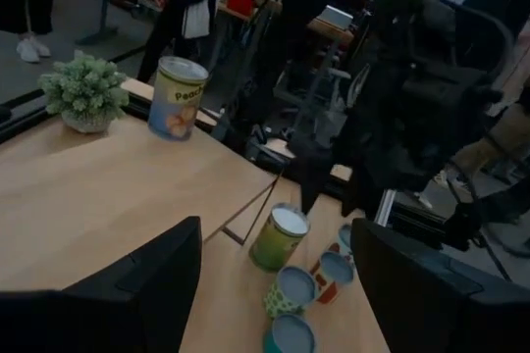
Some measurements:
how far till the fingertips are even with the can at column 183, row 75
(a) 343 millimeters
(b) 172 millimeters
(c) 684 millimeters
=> a
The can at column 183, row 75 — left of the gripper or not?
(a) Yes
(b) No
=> a
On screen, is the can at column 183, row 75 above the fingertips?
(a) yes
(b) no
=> a
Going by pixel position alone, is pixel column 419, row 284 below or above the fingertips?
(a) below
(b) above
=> a
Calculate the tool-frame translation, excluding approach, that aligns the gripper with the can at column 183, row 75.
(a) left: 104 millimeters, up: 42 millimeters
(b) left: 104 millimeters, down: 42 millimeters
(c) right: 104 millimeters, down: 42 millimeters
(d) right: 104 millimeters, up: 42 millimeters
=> a
